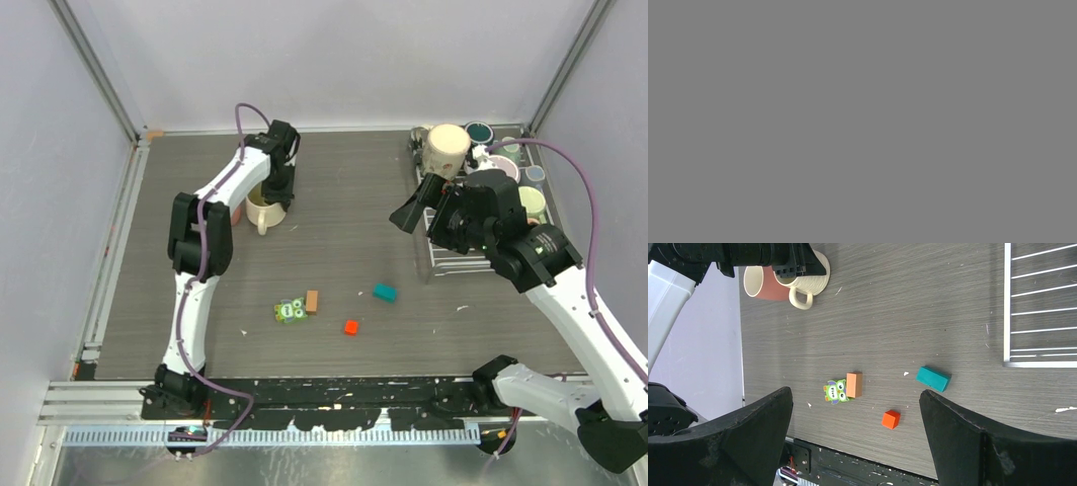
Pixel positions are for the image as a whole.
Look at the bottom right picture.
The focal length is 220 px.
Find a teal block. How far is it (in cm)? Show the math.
Location: (932, 379)
Endpoints: (918, 372), (947, 385)
Apparent size = sqrt((947 - 918)^2 + (385 - 372)^2) = 32 px
Actual size ≈ 5.1 cm
Distance = focal length * actual size / apparent size = 220 * 5.1 / 32 = 35.1 cm
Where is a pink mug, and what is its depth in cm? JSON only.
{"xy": [769, 291], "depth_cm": 50.8}
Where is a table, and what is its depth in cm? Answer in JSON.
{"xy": [911, 304], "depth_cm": 40.1}
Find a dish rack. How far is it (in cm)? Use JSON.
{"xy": [1038, 309], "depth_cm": 30.1}
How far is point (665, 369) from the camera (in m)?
0.637
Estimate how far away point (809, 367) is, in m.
0.561
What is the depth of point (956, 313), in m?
0.360
